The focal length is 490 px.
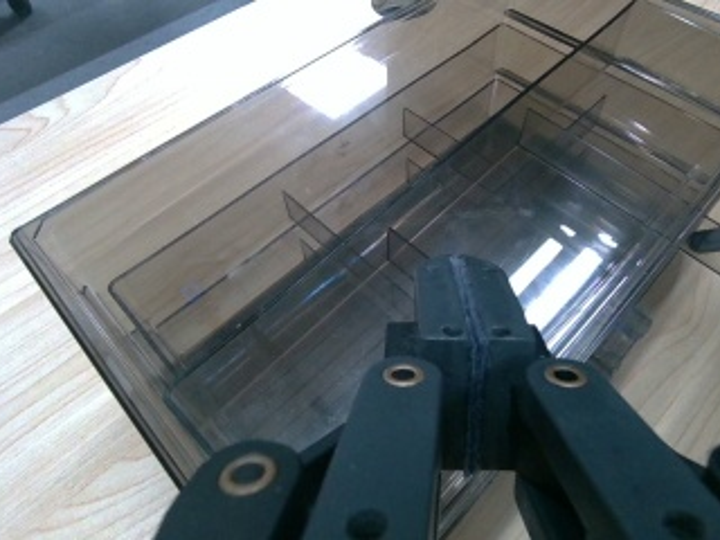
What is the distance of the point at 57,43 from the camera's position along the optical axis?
52.93 inches

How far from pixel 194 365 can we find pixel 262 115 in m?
0.107

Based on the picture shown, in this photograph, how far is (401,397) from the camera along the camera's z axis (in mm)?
67

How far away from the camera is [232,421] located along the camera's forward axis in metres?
0.200

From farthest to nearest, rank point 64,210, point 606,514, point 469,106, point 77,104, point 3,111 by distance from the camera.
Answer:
point 3,111, point 77,104, point 469,106, point 64,210, point 606,514

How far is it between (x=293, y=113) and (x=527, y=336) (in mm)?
138

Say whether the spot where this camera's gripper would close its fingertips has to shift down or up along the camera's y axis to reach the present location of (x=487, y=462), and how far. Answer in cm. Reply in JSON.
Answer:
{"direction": "down", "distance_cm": 2.5}

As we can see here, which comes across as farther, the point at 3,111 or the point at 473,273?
the point at 3,111

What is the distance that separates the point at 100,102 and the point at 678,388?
368mm

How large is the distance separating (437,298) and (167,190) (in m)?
0.113

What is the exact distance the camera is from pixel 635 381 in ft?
0.664

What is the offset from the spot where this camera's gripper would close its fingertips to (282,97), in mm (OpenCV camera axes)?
(-48, -69, 66)

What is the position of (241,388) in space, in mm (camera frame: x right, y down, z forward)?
(-48, 49, 207)

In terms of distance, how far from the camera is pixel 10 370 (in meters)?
0.234

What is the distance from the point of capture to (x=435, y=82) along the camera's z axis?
0.760 ft

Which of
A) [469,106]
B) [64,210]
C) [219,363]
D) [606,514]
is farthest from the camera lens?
[469,106]

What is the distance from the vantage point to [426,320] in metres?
0.086

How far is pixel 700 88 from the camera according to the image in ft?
0.609

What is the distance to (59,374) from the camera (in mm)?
230

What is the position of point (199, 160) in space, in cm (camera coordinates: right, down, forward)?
(-5.4, -3.7, 17.0)

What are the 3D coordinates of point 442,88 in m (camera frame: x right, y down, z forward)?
(0.041, -0.089, 0.238)

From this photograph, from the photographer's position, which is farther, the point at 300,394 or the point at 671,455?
the point at 300,394

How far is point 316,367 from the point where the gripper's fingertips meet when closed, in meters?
0.108

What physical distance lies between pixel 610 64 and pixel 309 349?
7.31 inches

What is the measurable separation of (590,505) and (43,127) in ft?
1.204

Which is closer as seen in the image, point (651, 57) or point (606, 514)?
point (606, 514)

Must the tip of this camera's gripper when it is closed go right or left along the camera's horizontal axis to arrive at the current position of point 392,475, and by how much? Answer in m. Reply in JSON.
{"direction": "left", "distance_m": 0.017}
